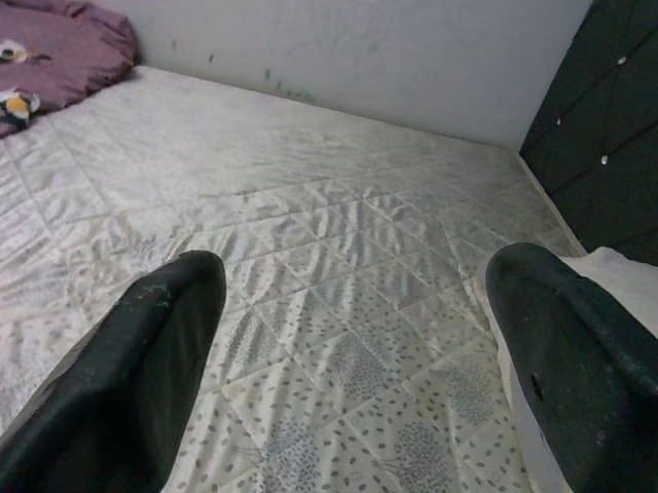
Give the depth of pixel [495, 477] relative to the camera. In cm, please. 47.8 cm
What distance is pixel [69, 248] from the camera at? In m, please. 0.631 m
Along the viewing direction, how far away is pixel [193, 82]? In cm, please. 129.6 cm
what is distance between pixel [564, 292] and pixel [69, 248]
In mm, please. 707 mm
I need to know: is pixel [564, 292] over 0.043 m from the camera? yes
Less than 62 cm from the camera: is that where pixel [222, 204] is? no
